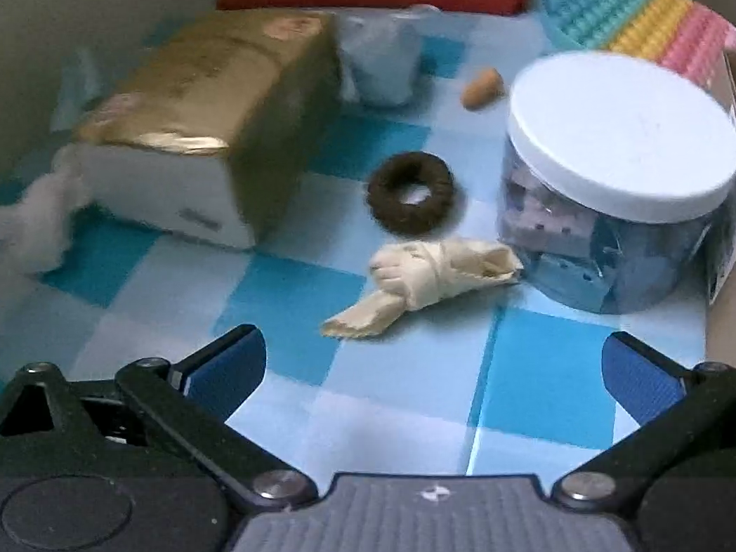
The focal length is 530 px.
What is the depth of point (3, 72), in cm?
25.5
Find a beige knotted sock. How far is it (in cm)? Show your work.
Location: (432, 282)
Opposite edges: (400, 242), (426, 308)
Size in the image = sqrt((426 - 400)^2 + (308 - 242)^2) = 71 px
Actual size: about 2.8 cm
Depth = focal length * actual size / size in the image = 530 * 2.8 / 71 = 20.9 cm
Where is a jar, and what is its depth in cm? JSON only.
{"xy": [615, 180], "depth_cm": 17.3}
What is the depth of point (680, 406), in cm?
7.6
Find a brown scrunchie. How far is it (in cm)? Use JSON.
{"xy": [411, 191], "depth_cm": 26.4}
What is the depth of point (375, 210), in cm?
24.6
